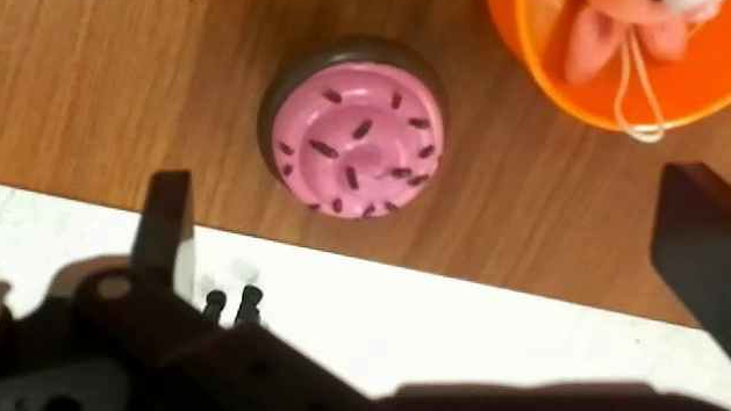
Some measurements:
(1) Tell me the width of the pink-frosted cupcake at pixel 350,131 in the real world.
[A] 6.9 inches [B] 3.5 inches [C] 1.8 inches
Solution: [C] 1.8 inches
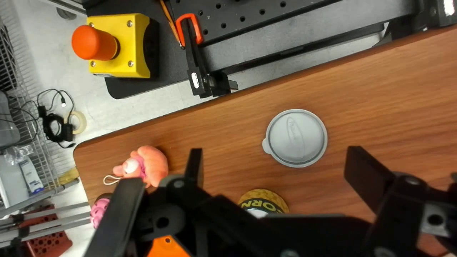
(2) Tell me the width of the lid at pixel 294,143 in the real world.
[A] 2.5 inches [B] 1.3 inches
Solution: [A] 2.5 inches
